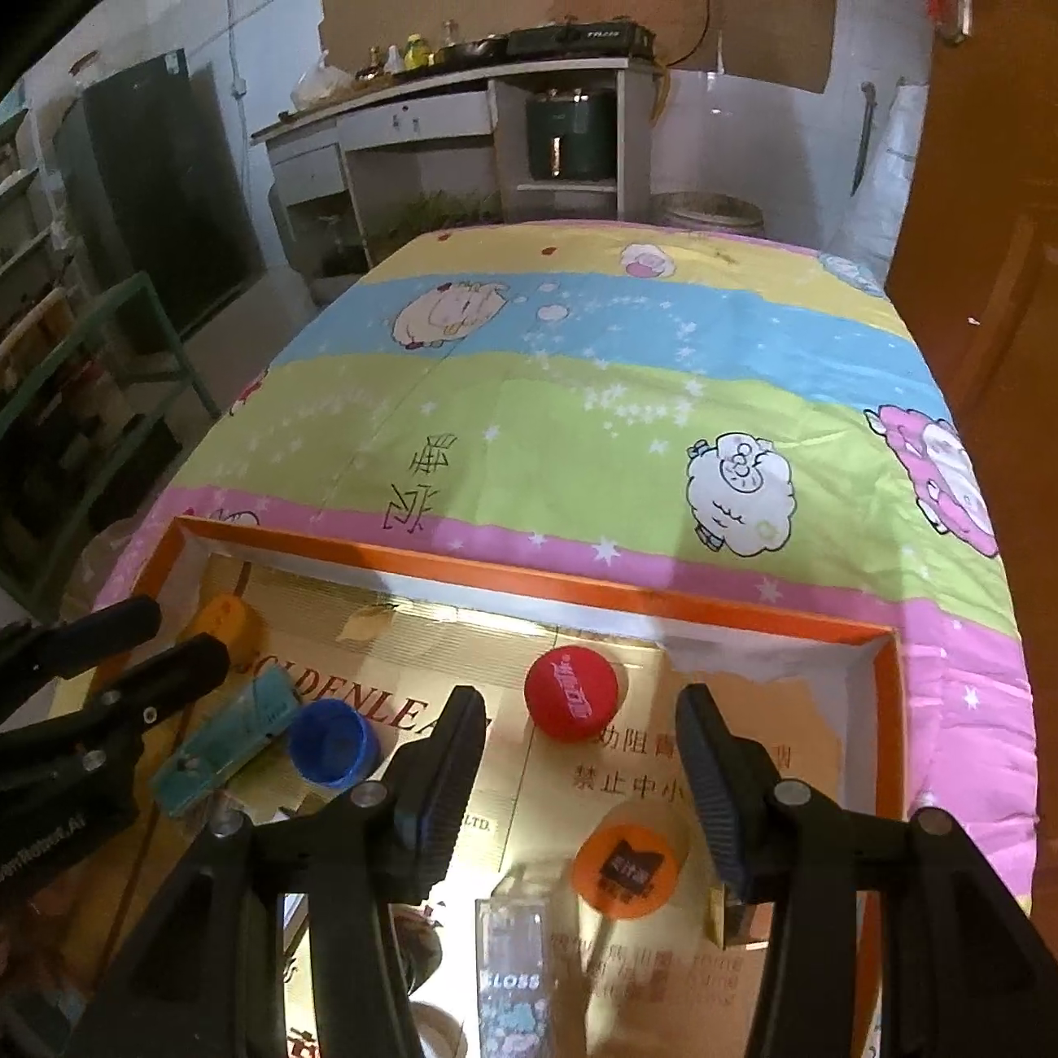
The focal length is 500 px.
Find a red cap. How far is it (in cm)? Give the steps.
Pixel: (571, 692)
Endpoints: (566, 646), (580, 742)
Span in the image = sqrt((580 - 566)^2 + (742 - 646)^2) = 97 px
True span: about 3.1 cm
Depth = focal length * true span / span in the image = 500 * 3.1 / 97 = 16.0 cm
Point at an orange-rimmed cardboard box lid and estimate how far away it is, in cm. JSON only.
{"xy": [540, 580], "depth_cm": 15.4}
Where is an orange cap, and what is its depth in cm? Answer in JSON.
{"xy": [627, 872], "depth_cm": 12.0}
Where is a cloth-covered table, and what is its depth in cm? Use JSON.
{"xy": [631, 391], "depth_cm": 25.2}
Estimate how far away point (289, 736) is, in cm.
14.0
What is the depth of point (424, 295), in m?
0.35
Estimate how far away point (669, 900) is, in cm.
12.4
